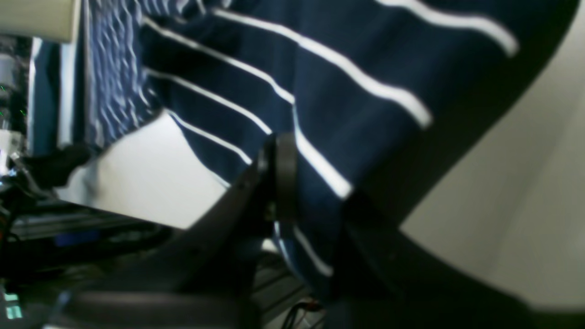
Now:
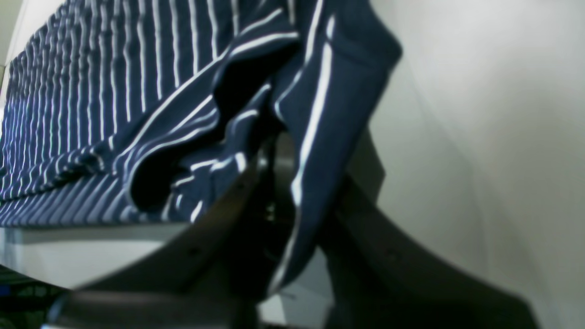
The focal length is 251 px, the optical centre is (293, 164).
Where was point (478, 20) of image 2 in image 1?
out of view
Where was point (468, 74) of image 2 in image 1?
out of view
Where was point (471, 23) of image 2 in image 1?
out of view
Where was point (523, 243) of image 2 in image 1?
out of view
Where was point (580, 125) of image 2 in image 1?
out of view
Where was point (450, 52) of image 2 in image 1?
out of view
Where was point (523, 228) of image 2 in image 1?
out of view
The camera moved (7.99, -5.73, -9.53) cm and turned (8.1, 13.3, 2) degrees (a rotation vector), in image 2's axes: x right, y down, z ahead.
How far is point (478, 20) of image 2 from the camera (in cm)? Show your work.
In image 1: out of view, so can't triangulate
Depth by eye ≈ 14.9 cm
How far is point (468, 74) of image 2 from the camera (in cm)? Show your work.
In image 1: out of view, so can't triangulate
Depth by eye ≈ 15.1 cm
